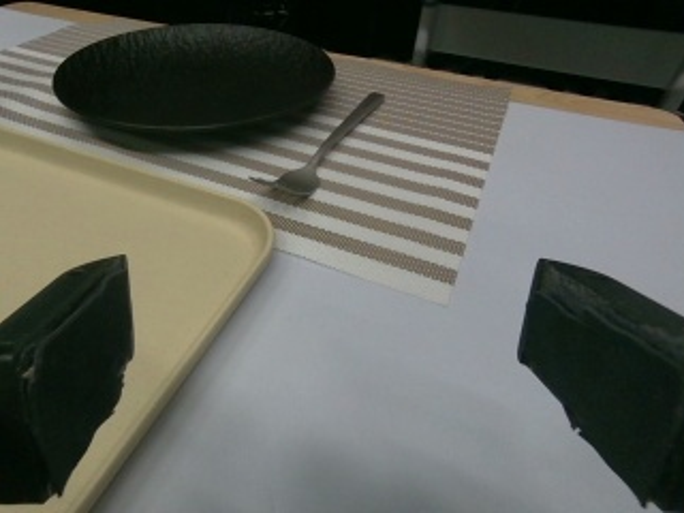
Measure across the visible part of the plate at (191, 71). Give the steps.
Actual size ~ 20.1 cm
Edge pixels: (54, 79), (332, 79)
Apparent size = 332 - 54 = 278 px
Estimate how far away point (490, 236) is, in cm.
24.2
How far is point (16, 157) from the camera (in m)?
0.29
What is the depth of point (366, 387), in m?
0.17
